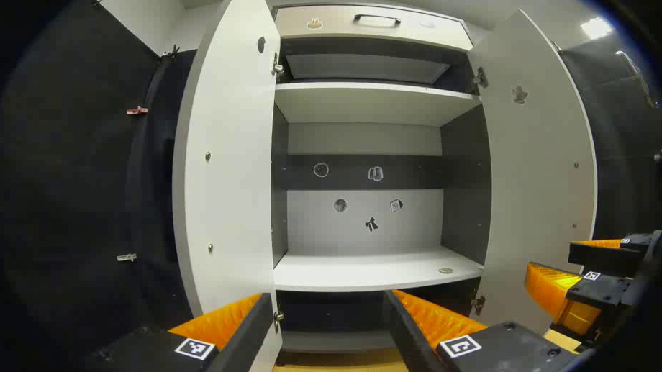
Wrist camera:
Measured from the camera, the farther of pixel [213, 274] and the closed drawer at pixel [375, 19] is the closed drawer at pixel [375, 19].
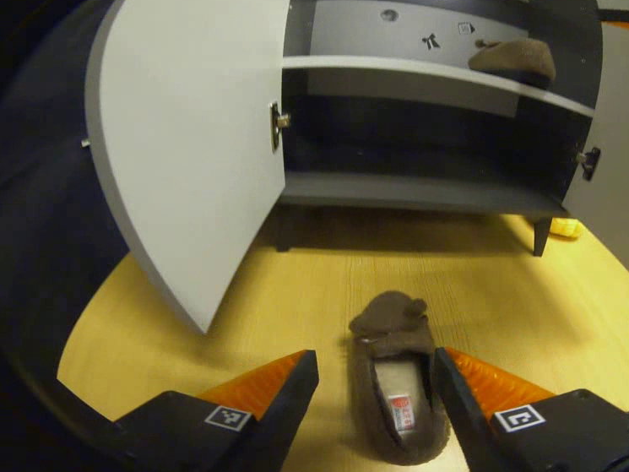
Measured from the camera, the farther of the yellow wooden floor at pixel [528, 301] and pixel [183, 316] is the yellow wooden floor at pixel [528, 301].
